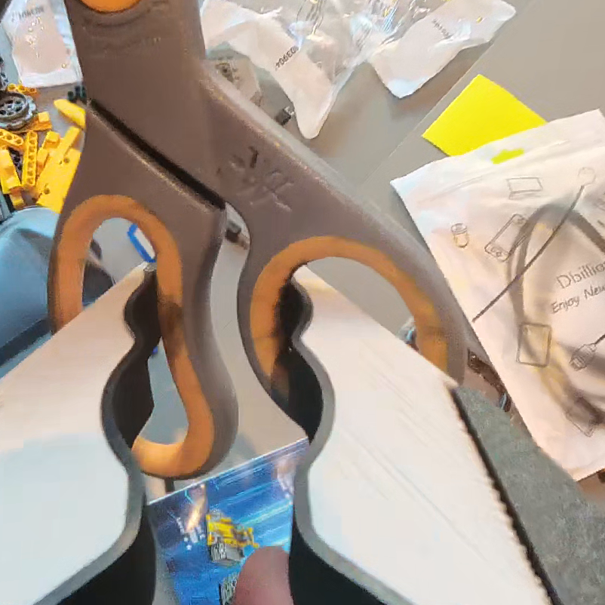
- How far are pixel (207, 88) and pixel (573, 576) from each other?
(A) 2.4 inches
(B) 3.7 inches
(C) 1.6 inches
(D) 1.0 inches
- (B)
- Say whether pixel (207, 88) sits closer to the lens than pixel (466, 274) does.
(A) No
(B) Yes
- (B)
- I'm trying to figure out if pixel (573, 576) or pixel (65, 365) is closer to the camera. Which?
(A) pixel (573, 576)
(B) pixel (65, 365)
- (A)
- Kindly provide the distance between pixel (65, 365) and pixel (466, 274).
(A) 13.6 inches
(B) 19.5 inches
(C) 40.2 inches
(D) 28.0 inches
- (A)
